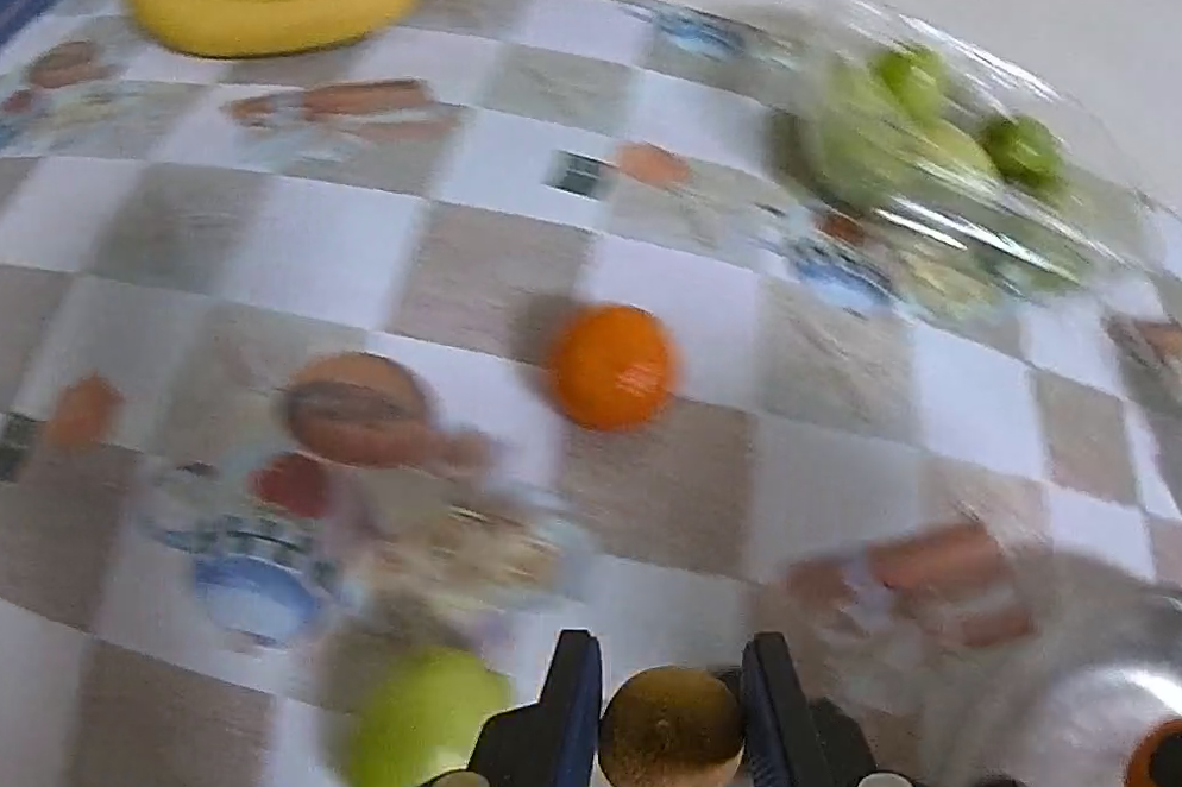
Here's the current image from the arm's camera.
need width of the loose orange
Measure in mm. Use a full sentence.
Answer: The loose orange measures 41 mm across.
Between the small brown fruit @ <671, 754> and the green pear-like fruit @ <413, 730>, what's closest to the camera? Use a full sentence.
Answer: Out of the small brown fruit @ <671, 754> and the green pear-like fruit @ <413, 730>, closest to the camera is the small brown fruit.
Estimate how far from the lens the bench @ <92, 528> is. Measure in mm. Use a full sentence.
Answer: Relative to the camera, the bench sits at a depth of 181 mm.
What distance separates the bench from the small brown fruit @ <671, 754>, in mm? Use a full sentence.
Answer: The direct distance between the bench and the small brown fruit @ <671, 754> works out to 197 mm.
